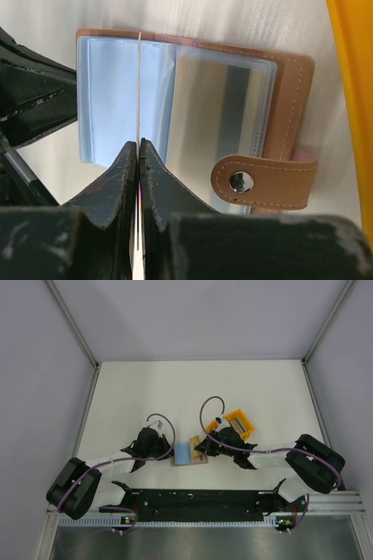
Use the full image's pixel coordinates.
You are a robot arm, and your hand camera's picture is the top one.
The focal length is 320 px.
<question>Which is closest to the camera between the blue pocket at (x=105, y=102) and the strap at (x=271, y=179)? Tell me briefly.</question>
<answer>The strap is closest.</answer>
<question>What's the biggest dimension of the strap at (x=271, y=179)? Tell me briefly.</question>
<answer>Around 4.2 centimeters, longest side.</answer>
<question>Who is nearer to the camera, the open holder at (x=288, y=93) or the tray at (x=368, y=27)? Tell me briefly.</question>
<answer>The closer one is the tray.</answer>
